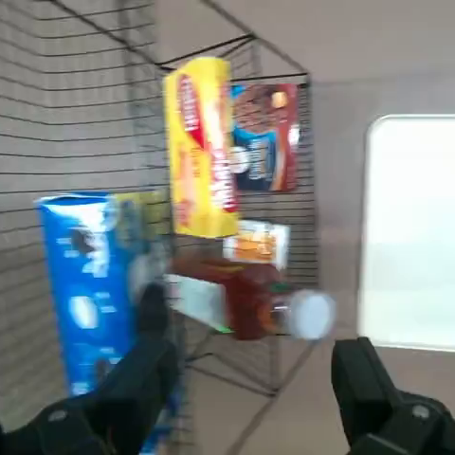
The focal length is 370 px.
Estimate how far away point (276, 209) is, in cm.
62.2
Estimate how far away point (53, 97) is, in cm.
66.1
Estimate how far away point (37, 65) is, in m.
0.66
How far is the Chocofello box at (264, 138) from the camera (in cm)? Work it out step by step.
Real size ≈ 15.5 cm
Opposite edges: (264, 189), (265, 84)
Size in pixels = sqrt((265 - 264)^2 + (189 - 84)^2) = 105 px
Distance from the camera = focal length * real size / size in pixels = 370 * 15.5 / 105 = 54.6 cm
